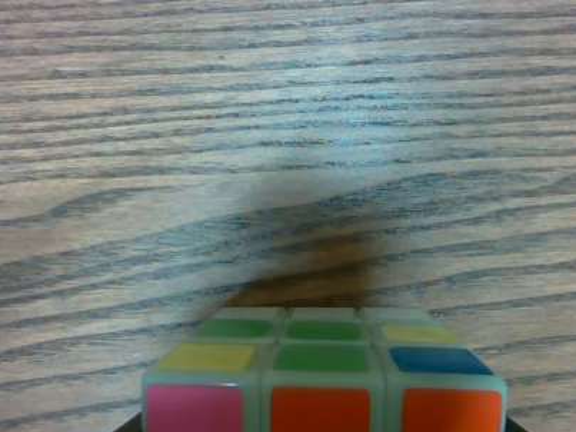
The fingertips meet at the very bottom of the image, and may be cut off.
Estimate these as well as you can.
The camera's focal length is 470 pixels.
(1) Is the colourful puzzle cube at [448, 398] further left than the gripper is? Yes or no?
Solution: No
